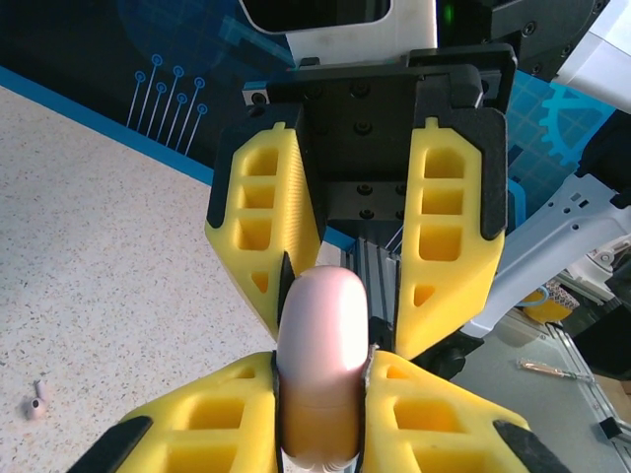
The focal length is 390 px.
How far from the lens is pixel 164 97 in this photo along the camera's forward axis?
64.9cm

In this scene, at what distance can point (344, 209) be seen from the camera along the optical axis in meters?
0.174

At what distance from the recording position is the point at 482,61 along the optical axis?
0.427 ft

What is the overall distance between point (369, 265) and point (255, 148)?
61.0cm

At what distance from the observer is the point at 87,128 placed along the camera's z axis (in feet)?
2.000

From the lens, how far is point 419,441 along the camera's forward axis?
0.057 meters

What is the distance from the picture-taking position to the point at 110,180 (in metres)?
0.547

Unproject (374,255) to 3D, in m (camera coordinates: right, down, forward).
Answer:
(0.114, 0.038, 0.747)

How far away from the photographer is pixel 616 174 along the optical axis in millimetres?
352

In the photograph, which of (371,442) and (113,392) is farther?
(113,392)

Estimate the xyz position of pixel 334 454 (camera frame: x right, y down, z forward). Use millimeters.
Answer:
(4, 45, 79)

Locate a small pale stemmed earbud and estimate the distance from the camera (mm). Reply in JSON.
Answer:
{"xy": [35, 400], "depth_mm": 300}

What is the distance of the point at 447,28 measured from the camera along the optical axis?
20.4 cm

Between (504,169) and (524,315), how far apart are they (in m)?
0.888

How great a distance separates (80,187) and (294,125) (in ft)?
1.614

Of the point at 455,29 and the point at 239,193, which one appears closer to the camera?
the point at 239,193

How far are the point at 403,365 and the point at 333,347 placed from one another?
0.054ft

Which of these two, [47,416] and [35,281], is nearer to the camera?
[47,416]
